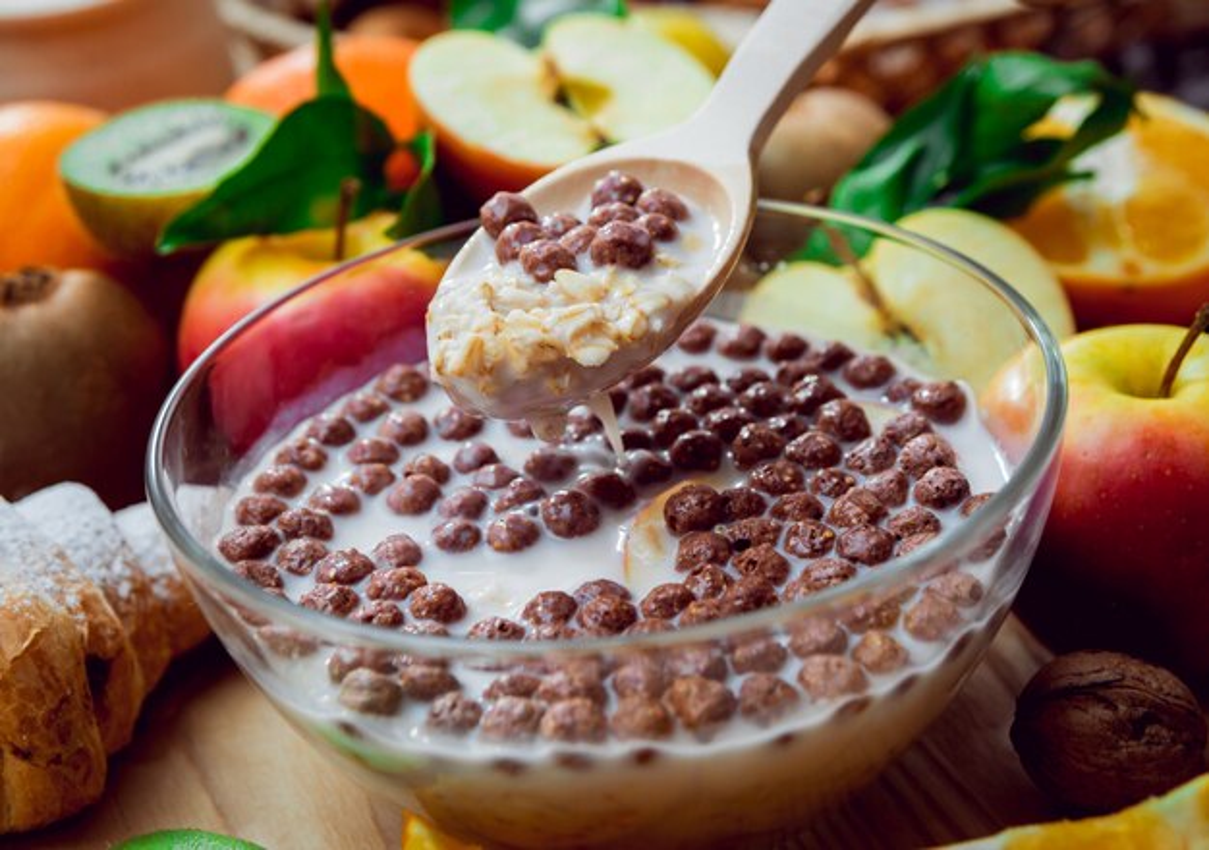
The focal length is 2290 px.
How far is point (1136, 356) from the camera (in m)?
0.548
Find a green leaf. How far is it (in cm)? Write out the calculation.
Position in the image: (978, 145)
Opposite edges: (800, 254), (1121, 80)
Span in the image = √((1121 − 800)² + (254 − 80)²) = 365 px
Physical span ≈ 10.4 cm
Distance from the camera = focal length × physical span ÷ span in the image = 2290 × 10.4 ÷ 365 = 65.2 cm
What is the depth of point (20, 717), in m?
0.516
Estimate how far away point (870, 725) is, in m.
0.471
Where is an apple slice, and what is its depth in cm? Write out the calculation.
Position in the image: (495, 111)
Opposite edges: (420, 47), (559, 165)
Span in the image = √((559 − 420)² + (165 − 47)²) = 182 px
Physical span ≈ 5.2 cm
Distance from the camera = focal length × physical span ÷ span in the image = 2290 × 5.2 ÷ 182 = 65.4 cm
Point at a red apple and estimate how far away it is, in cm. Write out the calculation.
Position in the image: (304, 325)
Opposite edges: (182, 366), (443, 265)
Span in the image = √((443 − 182)² + (366 − 265)²) = 280 px
Physical span ≈ 7.3 cm
Distance from the camera = focal length × physical span ÷ span in the image = 2290 × 7.3 ÷ 280 = 59.7 cm
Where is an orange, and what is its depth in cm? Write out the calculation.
Position in the image: (358, 70)
Opposite edges: (226, 91), (406, 80)
Span in the image = √((406 − 226)² + (91 − 80)²) = 180 px
Physical span ≈ 5.5 cm
Distance from the camera = focal length × physical span ÷ span in the image = 2290 × 5.5 ÷ 180 = 70.0 cm
